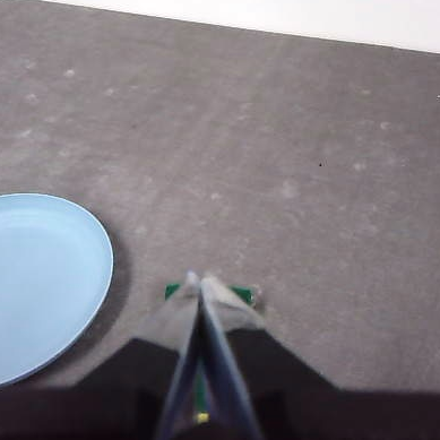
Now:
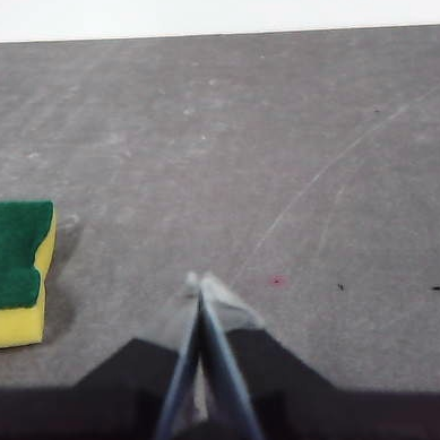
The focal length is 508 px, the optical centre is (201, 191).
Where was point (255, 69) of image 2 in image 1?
[430, 115]
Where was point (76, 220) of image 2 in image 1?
[259, 291]
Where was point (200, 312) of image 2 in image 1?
on the gripper
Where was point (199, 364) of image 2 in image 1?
on the gripper
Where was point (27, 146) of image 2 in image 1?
[209, 182]
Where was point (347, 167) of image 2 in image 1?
out of view
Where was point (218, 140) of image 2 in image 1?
[390, 217]
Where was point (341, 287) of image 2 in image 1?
out of view
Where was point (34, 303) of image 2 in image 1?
hidden
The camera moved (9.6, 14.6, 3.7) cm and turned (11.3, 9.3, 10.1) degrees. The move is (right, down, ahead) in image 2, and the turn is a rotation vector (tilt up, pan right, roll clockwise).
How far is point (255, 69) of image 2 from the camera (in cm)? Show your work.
Match in image 1: (430, 115)
Lens distortion: small
Without the rotation = (430, 115) rotated by (-11.3, -9.3, -10.1) degrees = (327, 188)
Parallax in y = 188 - 69 = 119 px
Pixels from centre = 188 - 191 = -3 px
Depth = (focal length * move down - pixels from centre * move ahead) / parallax = (508 * 14.6 - (-3) * 3.7) / 119 = (7416.8 - (-11.1)) / 119 = 7427.9 / 119 = 62.4 cm
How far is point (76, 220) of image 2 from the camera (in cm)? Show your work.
Match in image 1: (259, 291)
Lens distortion: small
Without the rotation = (259, 291) rotated by (-11.3, -9.3, -10.1) degrees = (204, 394)
Parallax in y = 394 - 220 = 174 px
Pixels from centre = 394 - 191 = 203 px
Depth = (focal length * move down - pixels from centre * move ahead) / parallax = (508 * 14.6 - 203 * 3.7) / 174 = (7416.8 - 751.1) / 174 = 6665.7 / 174 = 38.3 cm
